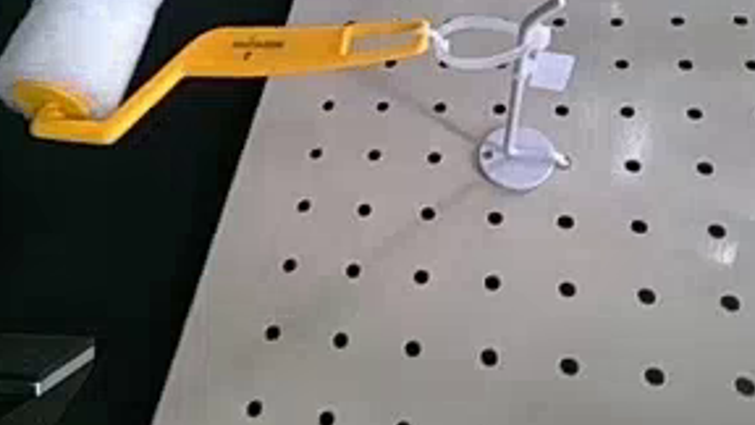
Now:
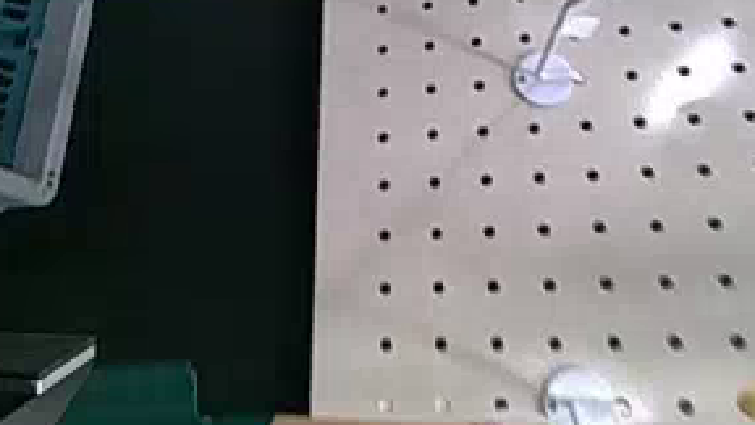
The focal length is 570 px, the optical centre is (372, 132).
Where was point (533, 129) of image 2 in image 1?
[494, 218]
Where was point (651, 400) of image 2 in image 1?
out of view
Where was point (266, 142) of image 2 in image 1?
[173, 200]
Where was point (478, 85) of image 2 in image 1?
[433, 157]
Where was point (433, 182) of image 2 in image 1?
[352, 270]
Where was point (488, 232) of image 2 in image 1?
[412, 348]
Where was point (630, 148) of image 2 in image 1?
[624, 259]
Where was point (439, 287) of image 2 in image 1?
[327, 418]
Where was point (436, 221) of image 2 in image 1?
[344, 323]
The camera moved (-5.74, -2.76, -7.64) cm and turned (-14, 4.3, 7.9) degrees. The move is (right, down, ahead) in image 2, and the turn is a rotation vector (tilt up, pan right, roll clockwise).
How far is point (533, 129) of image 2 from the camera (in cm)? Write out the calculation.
Same point in image 1: (494, 218)
Lens distortion: small
Without the rotation = (494, 218) rotated by (14, -4.3, -7.9) degrees = (450, 64)
Parallax in x = 450 - 533 = -83 px
Pixels from centre = 450 - 372 = 78 px
Depth = (focal length * move right - pixels from centre * move ahead) / parallax = (570 * (-5.74) - 78 * (-7.64)) / (-83) = (-3271.8 - (-595.92)) / (-83) = -2675.88 / (-83) = 32.2 cm
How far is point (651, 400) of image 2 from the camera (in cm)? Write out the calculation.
Same point in image 1: out of view, so can't triangulate
Depth ~ 27.0 cm
